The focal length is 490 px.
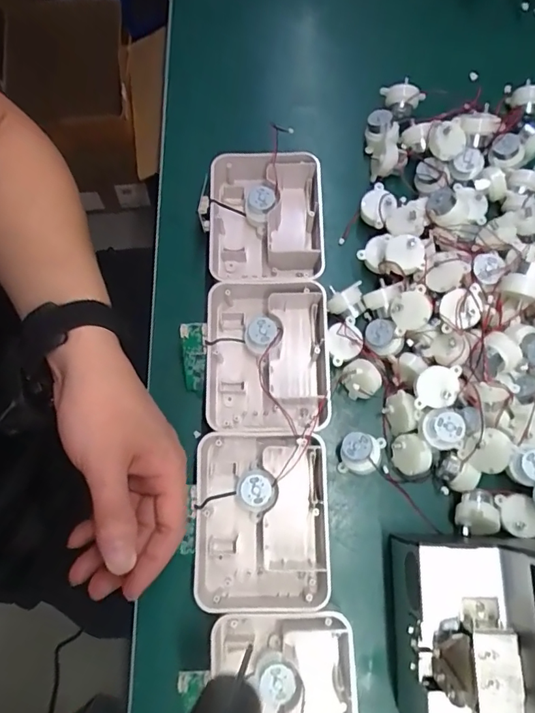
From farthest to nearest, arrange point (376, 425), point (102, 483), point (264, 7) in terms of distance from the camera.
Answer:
point (264, 7) → point (376, 425) → point (102, 483)

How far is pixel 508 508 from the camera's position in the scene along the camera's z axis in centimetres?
37.8

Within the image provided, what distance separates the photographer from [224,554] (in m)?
0.387

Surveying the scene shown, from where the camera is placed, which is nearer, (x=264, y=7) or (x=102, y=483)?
(x=102, y=483)

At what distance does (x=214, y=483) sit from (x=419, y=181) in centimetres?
33.7

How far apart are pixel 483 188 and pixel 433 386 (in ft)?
0.684

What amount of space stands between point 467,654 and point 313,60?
2.832 feet

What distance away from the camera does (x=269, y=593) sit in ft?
1.247

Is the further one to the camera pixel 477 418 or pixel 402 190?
pixel 402 190

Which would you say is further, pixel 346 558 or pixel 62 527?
pixel 62 527

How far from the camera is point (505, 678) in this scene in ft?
0.909

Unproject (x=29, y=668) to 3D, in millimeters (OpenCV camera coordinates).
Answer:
(-491, 643, 1006)

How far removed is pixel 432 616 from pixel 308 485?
12.9cm

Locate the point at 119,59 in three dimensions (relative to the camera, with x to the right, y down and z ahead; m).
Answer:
(-0.327, -0.655, 1.076)

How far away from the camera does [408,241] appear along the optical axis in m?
0.411

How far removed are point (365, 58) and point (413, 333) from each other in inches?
23.17

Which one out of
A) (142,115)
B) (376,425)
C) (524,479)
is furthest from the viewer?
(142,115)

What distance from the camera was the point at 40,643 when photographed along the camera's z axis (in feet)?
3.402

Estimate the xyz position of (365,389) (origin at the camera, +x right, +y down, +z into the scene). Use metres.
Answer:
(0.081, 0.027, 0.405)

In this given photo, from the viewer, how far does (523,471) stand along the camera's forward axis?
372mm

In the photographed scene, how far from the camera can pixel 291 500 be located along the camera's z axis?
0.401m

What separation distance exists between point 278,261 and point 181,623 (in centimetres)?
30.7

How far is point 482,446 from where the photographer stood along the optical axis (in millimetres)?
367
